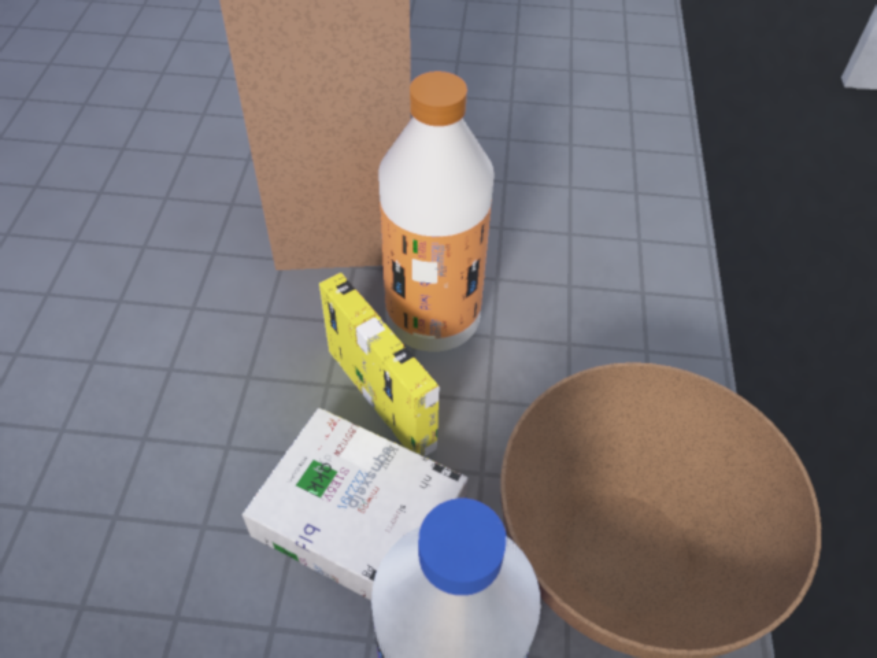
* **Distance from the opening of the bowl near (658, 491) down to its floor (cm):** 8 centimetres
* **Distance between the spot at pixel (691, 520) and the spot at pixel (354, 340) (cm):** 22 centimetres
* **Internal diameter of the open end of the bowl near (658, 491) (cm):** 15 centimetres
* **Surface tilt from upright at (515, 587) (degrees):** 28 deg
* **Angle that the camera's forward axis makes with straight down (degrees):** 38 deg
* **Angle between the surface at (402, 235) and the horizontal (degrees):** 90 deg
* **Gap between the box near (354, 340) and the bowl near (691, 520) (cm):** 5 centimetres
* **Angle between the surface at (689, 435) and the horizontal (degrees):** 62 deg
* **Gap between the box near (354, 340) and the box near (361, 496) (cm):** 1 centimetre
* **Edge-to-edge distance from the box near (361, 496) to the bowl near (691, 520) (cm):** 3 centimetres
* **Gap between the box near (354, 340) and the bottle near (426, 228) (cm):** 3 centimetres
